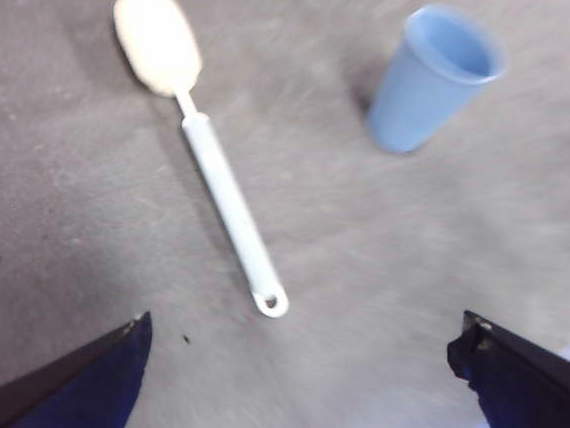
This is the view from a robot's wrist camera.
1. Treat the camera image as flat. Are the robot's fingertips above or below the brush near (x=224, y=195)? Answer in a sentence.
In the camera image, the robot's fingertips are below the brush near (x=224, y=195).
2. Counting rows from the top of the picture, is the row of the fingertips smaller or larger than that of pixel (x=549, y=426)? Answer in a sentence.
The row number is smaller for the fingertips.
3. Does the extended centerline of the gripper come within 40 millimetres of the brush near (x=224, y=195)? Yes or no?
No
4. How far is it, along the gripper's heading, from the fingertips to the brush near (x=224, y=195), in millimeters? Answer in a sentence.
The brush near (x=224, y=195) lies ahead of the gripper tips, along the gripper axis, by 206 millimetres.
